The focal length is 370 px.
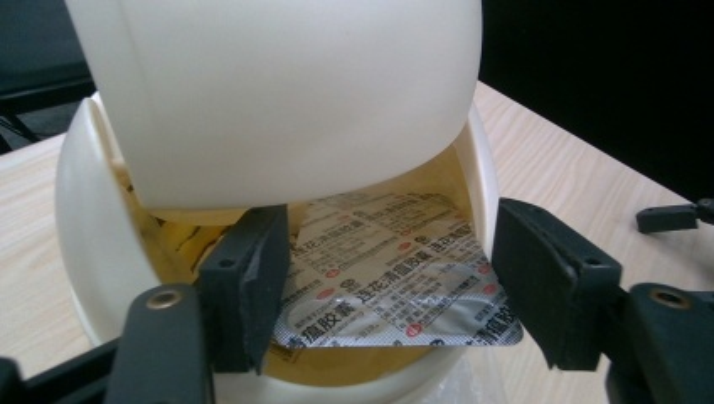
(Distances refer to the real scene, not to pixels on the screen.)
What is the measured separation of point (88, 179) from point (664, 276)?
15.37 inches

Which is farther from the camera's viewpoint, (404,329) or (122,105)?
(404,329)

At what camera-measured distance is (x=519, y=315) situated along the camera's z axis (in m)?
0.084

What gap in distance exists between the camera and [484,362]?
234mm

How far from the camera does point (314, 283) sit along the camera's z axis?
91 millimetres

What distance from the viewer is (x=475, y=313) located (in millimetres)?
85

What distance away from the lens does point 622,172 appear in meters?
0.378

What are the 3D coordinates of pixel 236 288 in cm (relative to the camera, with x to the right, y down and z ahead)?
(-2.1, 1.6, 6.5)

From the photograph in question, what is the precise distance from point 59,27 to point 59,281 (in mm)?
799

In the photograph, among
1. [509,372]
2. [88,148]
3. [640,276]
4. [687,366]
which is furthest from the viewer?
[640,276]

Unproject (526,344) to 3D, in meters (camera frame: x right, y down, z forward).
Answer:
(0.116, 0.097, 0.246)

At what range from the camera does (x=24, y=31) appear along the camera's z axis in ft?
2.402

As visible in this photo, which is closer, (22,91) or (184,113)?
(184,113)

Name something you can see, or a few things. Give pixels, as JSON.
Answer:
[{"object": "raised lid", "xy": [278, 93]}]

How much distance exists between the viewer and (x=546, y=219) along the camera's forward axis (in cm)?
8.5

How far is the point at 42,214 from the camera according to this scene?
25.5cm

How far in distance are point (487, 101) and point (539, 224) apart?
1.247ft

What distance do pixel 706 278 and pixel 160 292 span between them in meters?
0.413
